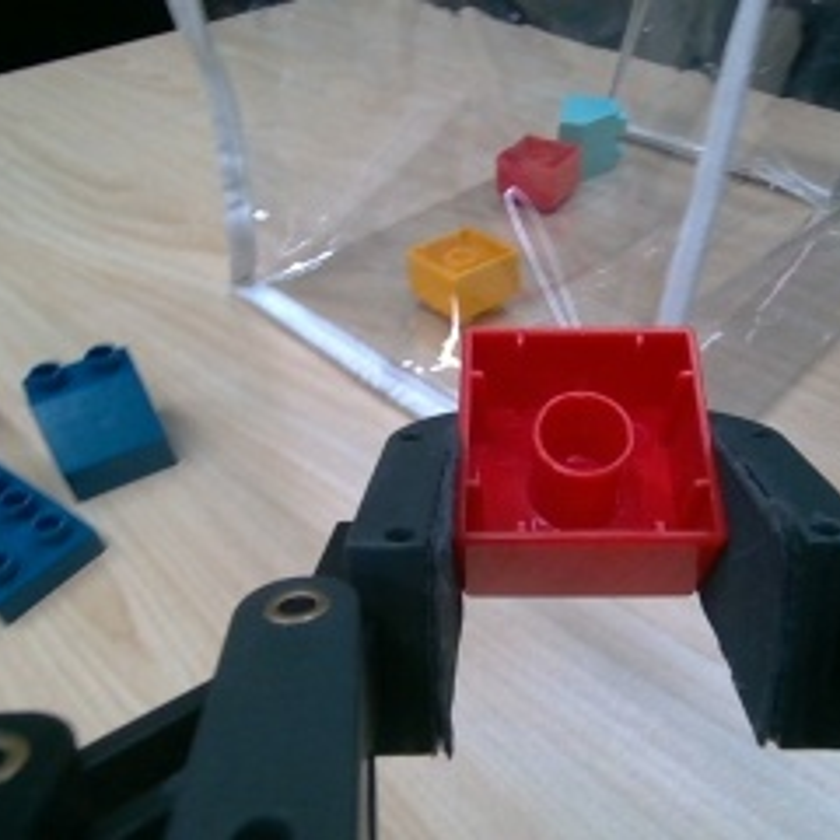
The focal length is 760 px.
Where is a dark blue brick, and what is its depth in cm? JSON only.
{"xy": [89, 393], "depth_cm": 23.1}
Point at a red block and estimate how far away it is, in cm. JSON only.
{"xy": [586, 495], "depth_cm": 9.3}
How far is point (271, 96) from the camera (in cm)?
29.7
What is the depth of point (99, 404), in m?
0.232
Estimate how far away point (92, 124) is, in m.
0.453
